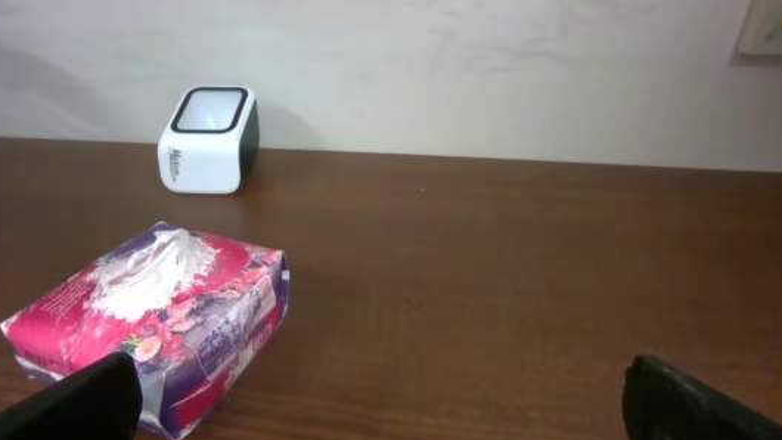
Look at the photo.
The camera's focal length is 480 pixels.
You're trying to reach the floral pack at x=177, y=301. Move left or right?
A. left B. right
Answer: A. left
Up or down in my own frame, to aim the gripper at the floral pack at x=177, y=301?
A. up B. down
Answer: B. down
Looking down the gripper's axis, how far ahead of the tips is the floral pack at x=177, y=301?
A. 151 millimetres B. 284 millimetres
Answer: A. 151 millimetres
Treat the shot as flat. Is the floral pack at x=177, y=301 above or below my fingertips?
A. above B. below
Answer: A. above
